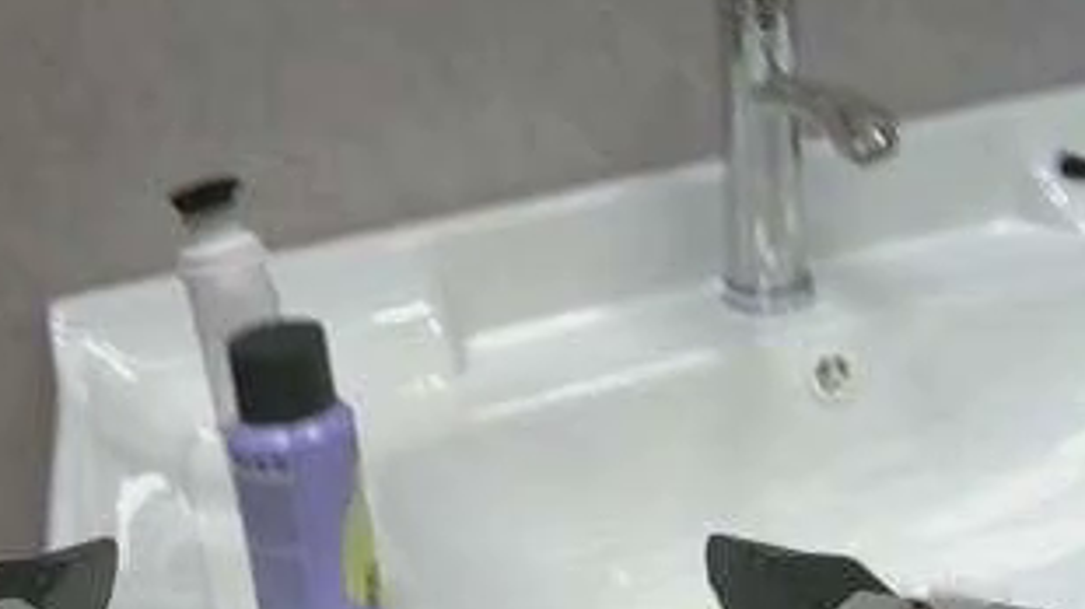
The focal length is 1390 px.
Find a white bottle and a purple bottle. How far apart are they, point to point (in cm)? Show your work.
White bottle: at (225, 260), depth ≈ 59.5 cm
Purple bottle: at (295, 460), depth ≈ 45.3 cm
Difference in the image plane ≈ 7.4 cm
Depth difference = 59.5 - 45.3 = 14.2 cm
Distance = √(difference in the image plane² + depth difference²) = √(7.4² + 14.2²) = 16.0 cm
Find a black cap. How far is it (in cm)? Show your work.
Position in the image: (281, 358)
Opposite edges: (273, 324), (291, 420)
Size in the image = √((291 - 273)² + (420 - 324)²) = 98 px
True size ≈ 3.3 cm
Depth = focal length × true size / size in the image = 1390 × 3.3 / 98 = 46.8 cm
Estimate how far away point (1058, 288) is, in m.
0.75
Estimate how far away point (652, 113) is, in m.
0.82
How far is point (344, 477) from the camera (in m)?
0.46
